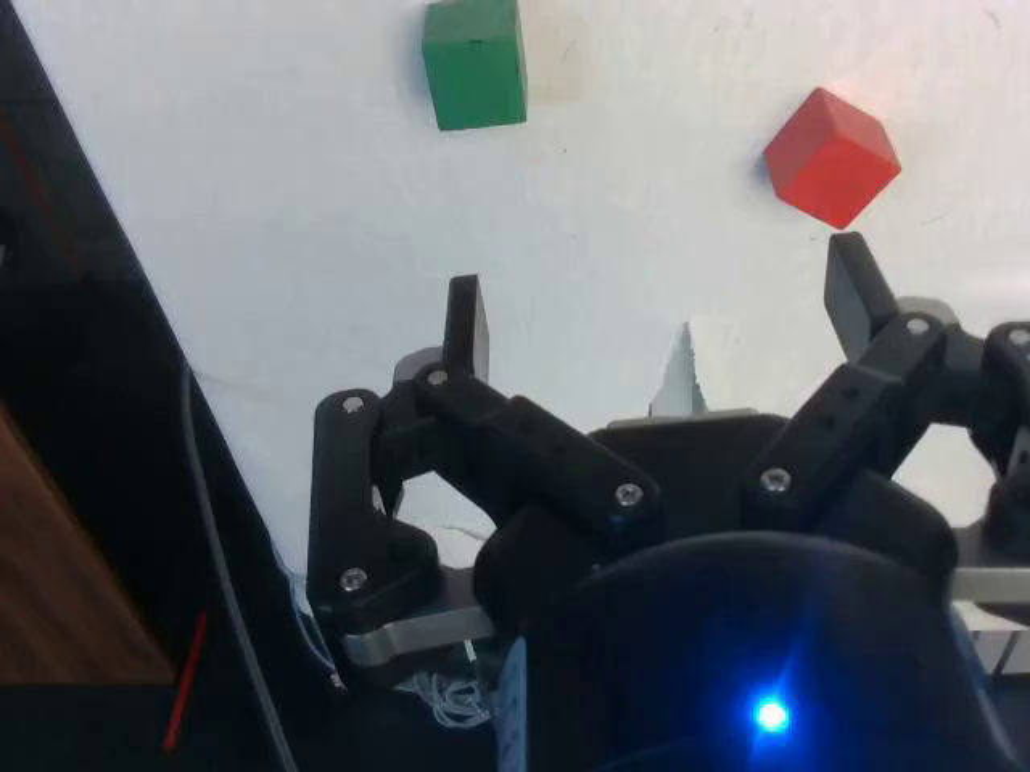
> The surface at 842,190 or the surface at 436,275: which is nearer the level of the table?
the surface at 436,275
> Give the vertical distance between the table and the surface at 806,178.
approx. 52 mm
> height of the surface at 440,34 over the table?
approx. 42 mm
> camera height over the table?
approx. 526 mm
